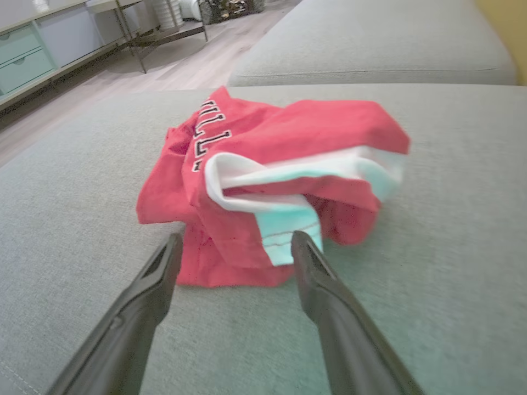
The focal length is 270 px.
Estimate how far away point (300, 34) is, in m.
0.62
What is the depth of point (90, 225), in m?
0.26
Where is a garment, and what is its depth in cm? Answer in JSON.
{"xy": [269, 170], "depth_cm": 12.7}
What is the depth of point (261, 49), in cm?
62.9
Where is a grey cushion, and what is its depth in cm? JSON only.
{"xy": [343, 41], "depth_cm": 54.1}
